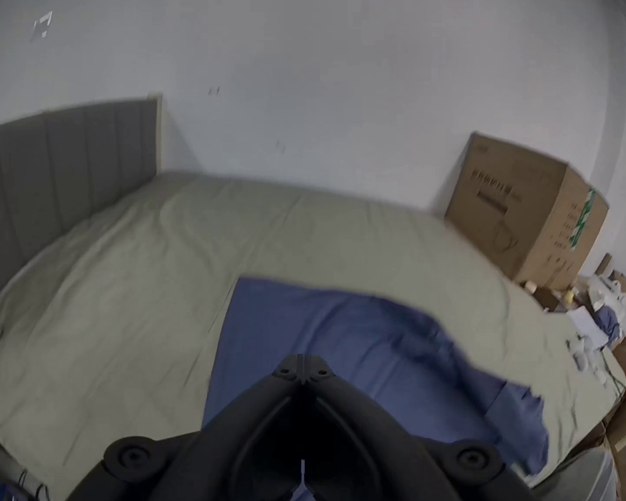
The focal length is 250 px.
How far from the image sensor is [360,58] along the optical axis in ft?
2.79

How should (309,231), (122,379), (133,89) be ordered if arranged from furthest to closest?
(133,89), (309,231), (122,379)

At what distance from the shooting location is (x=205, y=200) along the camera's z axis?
786mm

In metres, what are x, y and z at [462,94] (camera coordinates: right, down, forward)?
(0.738, -0.767, 0.919)

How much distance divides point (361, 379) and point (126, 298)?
1.417ft

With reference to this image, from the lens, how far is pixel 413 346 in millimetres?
408

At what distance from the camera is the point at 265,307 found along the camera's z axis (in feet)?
1.43

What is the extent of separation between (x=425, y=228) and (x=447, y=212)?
39.2 cm

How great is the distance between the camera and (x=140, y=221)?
0.60m

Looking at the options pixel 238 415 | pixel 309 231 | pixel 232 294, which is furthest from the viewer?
pixel 309 231

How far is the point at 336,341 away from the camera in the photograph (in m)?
0.40

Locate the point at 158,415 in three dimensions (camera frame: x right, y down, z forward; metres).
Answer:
(-0.192, 0.208, 0.226)

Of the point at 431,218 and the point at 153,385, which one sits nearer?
the point at 153,385

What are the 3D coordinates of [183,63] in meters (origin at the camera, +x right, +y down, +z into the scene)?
(-0.574, -0.839, 0.801)

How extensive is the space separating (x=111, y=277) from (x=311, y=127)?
0.95 metres

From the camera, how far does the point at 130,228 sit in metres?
0.56

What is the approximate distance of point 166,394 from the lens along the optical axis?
25.4cm

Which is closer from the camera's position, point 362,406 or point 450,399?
point 362,406

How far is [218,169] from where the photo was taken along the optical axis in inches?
42.84

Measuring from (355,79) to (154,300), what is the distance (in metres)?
1.09

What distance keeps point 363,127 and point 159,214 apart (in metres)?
0.90

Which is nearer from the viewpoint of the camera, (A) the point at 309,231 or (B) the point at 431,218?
(A) the point at 309,231

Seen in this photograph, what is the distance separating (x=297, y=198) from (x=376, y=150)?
0.46 m
